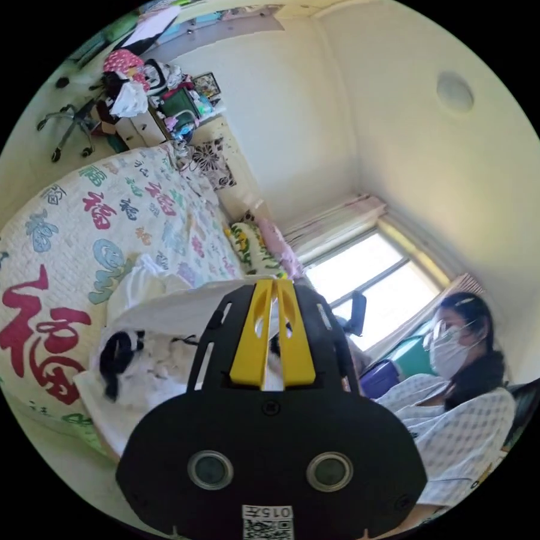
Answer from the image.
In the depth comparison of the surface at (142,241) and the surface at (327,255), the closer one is the surface at (142,241).
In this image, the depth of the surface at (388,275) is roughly nine feet.
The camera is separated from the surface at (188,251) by four feet.
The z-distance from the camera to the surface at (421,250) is eight feet.
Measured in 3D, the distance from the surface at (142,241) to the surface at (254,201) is ten feet.
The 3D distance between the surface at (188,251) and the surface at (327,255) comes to ten feet.
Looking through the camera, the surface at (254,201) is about eleven feet away.
